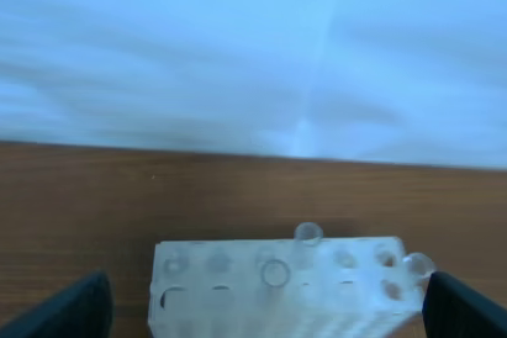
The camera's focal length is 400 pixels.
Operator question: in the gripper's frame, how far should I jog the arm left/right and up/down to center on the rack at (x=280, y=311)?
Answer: 0.6 cm right, 15.2 cm down
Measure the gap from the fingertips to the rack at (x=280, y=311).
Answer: ~19.9 cm
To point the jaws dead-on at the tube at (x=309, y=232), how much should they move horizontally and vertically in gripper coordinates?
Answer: 2.8 cm right, 11.9 cm down
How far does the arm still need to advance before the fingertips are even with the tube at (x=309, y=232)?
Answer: ~17.6 cm
